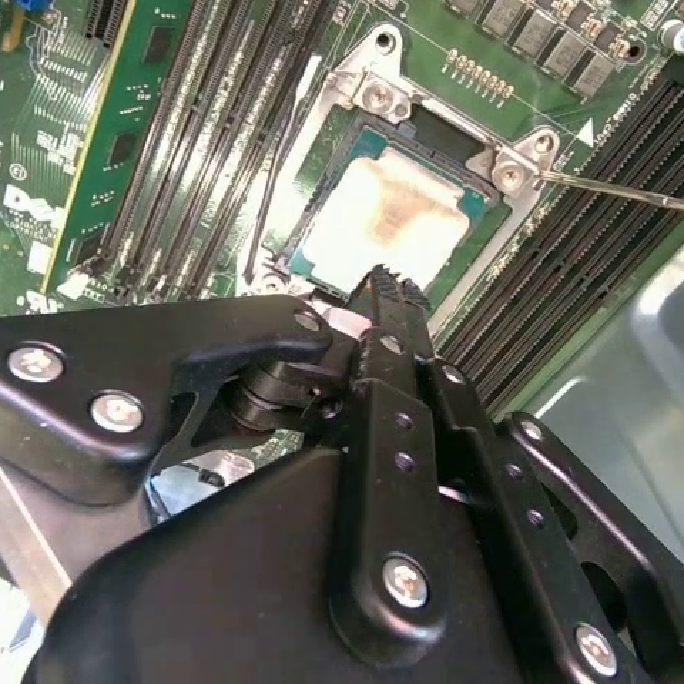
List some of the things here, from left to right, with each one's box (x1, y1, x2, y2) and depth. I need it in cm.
green ram module: [43, 0, 191, 292]; 13.2 cm
black ram slot: [98, 0, 217, 269]; 17.7 cm
black ram slot: [131, 1, 259, 288]; 15.1 cm
black ram slot: [155, 3, 292, 276]; 16.9 cm
black ram slot: [177, 0, 336, 298]; 15.1 cm
metal cpu socket bracket: [274, 23, 560, 332]; 15.5 cm

